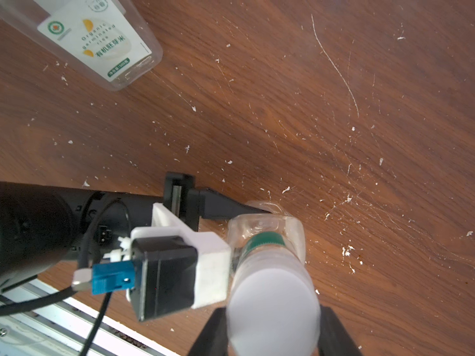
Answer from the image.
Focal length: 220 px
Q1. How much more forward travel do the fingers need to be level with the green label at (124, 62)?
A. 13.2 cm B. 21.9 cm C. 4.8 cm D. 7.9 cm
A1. B. 21.9 cm

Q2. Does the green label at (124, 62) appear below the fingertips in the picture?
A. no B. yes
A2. A. no

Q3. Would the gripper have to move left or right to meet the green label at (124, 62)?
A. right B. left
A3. B. left

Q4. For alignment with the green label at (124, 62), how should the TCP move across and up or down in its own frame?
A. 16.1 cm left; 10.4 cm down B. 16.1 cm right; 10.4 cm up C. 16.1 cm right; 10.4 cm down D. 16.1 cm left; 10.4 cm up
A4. D. 16.1 cm left; 10.4 cm up

